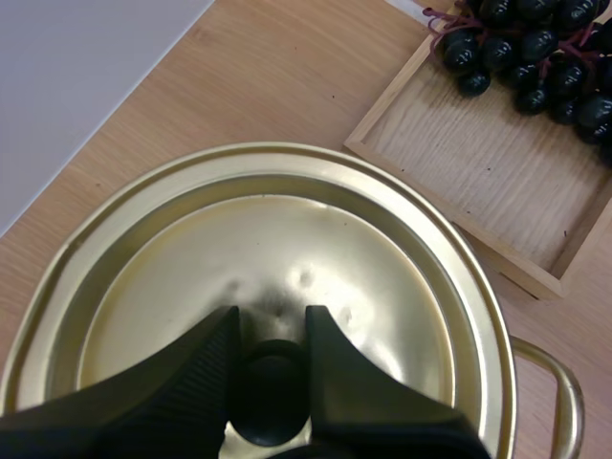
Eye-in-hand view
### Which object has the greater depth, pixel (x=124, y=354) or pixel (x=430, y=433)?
Pixel (x=124, y=354).

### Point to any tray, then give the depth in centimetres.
(x=497, y=201), 24.2 centimetres

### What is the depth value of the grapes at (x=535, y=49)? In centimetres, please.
Around 21.4 centimetres.

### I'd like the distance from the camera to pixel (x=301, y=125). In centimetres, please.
Around 25.9 centimetres.

